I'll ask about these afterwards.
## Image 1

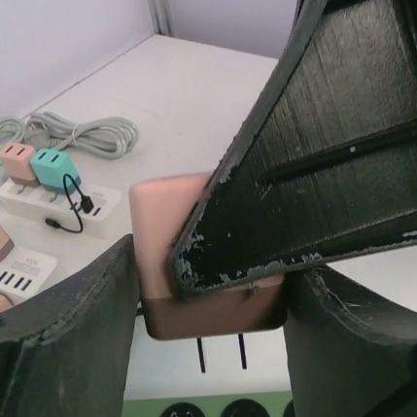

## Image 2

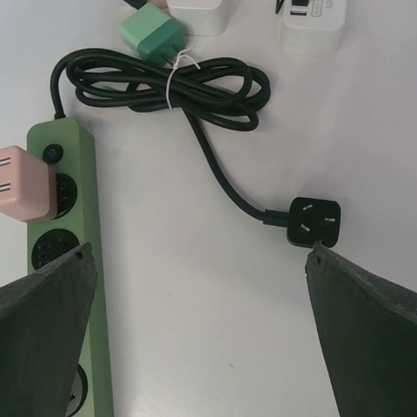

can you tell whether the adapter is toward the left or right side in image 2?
right
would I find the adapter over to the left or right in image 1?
left
